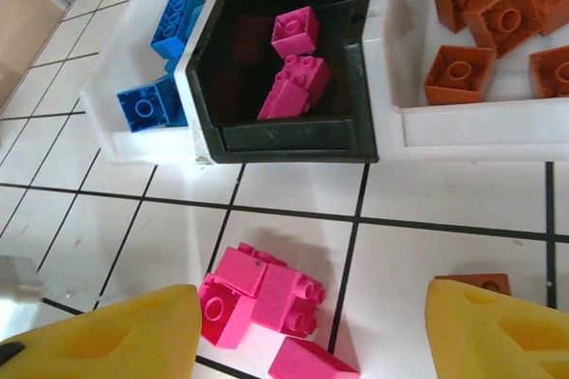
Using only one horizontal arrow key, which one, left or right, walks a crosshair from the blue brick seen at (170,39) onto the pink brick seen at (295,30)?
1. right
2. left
1

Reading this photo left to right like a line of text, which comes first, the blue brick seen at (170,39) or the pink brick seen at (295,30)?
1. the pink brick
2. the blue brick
2

